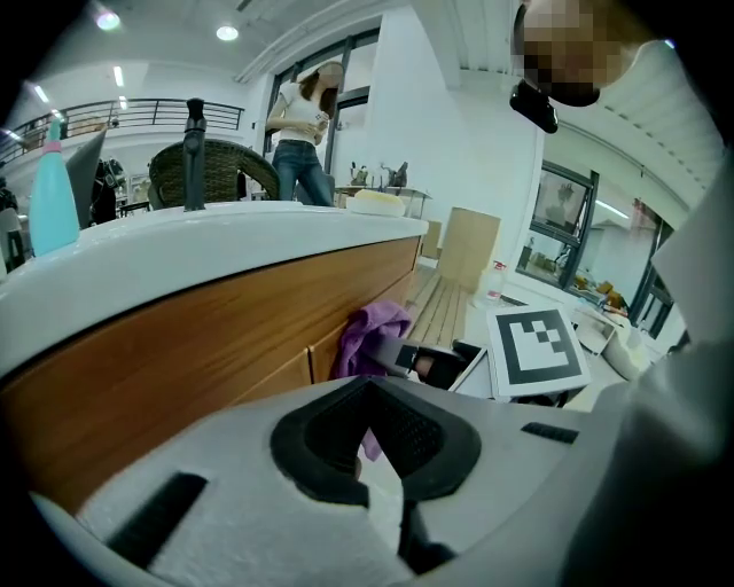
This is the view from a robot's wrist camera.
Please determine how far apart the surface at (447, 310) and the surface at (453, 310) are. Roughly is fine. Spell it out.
six centimetres
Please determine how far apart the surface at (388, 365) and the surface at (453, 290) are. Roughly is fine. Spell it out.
one hundred ninety-seven centimetres
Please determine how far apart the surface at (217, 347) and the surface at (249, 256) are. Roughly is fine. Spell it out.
five centimetres
